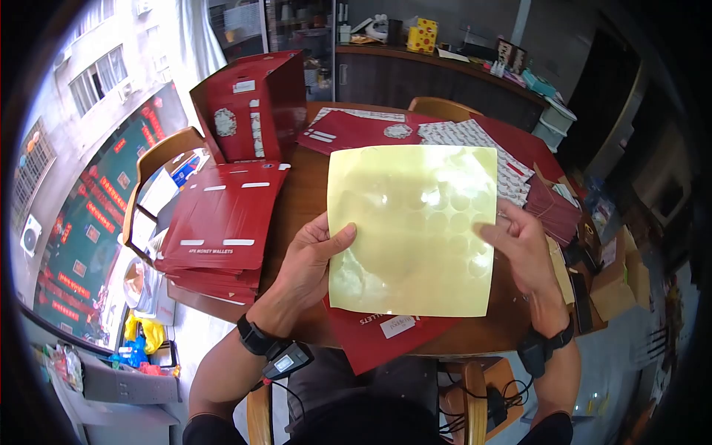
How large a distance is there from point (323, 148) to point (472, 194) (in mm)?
380

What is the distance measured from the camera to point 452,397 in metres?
0.509

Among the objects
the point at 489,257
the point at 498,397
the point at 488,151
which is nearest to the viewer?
the point at 488,151

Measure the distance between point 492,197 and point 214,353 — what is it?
419 millimetres

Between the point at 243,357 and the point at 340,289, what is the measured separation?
16.1 centimetres

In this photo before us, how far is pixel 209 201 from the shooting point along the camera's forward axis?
1.206 ft

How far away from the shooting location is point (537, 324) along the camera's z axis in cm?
22.4

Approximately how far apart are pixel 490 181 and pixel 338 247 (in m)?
0.207

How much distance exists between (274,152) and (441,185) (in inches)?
14.04

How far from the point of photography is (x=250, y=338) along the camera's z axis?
0.239 meters

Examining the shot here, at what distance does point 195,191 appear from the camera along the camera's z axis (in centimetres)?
38.6

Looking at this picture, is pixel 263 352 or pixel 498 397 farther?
pixel 498 397

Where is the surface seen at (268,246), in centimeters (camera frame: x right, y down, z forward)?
(-17.1, 2.8, 41.0)

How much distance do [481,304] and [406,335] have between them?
0.413 feet

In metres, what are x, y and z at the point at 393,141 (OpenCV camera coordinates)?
(0.082, -0.214, 0.501)

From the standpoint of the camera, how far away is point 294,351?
0.250m

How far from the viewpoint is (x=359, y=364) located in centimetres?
29.5

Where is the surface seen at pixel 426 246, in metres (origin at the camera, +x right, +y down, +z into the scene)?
(0.082, 0.017, 0.266)

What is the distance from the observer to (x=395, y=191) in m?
0.267

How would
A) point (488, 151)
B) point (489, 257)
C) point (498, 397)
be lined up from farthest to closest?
point (498, 397)
point (489, 257)
point (488, 151)

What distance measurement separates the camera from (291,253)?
271mm

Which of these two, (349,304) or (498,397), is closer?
(349,304)
